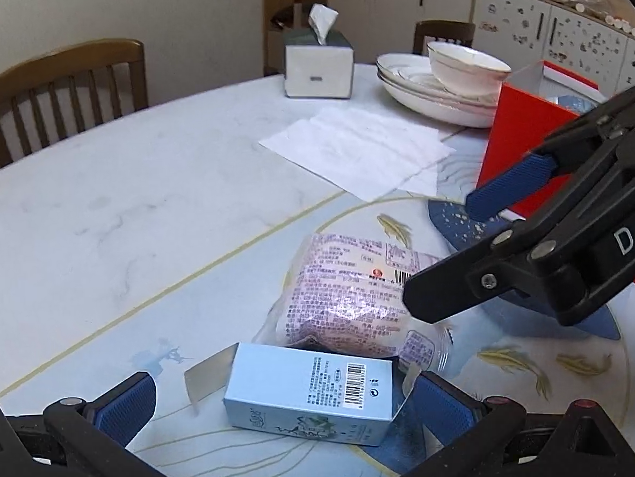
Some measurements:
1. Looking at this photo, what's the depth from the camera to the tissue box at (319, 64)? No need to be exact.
18 inches from the camera.
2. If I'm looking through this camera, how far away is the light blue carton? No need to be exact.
I'd estimate 6 inches.
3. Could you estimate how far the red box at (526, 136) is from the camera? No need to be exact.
11 inches or so.
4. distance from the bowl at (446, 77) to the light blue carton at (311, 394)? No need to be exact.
Close to 17 inches.
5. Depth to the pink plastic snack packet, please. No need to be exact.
Maybe 7 inches.
